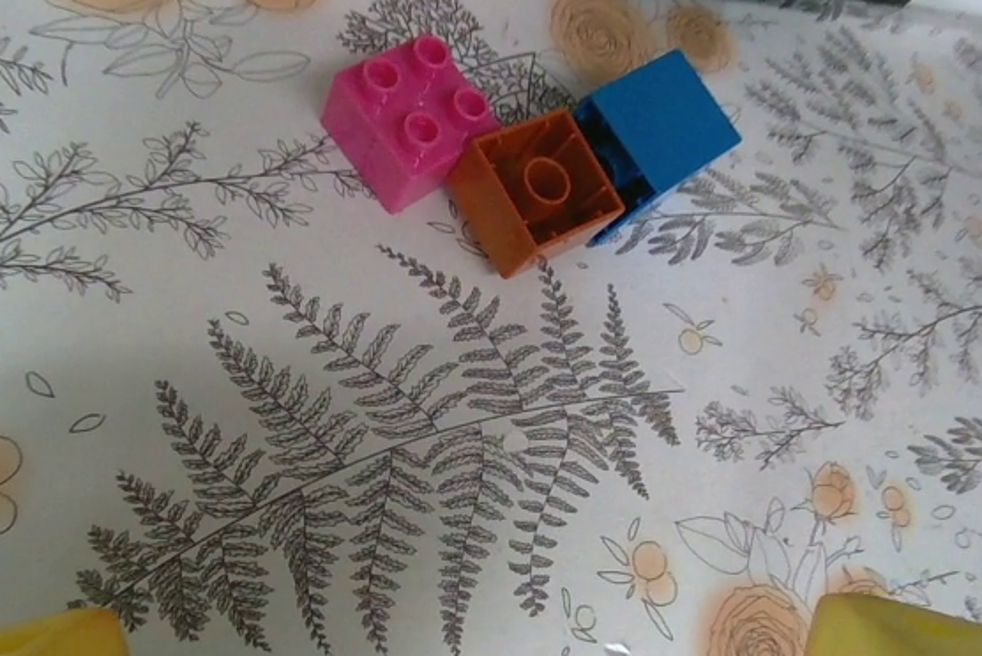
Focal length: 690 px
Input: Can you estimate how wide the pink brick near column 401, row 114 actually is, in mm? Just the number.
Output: 36
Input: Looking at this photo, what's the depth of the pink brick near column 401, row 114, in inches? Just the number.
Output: 6.5
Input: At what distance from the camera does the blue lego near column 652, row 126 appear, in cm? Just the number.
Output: 17.8
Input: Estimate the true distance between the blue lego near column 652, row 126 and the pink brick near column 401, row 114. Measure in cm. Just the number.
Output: 6.6
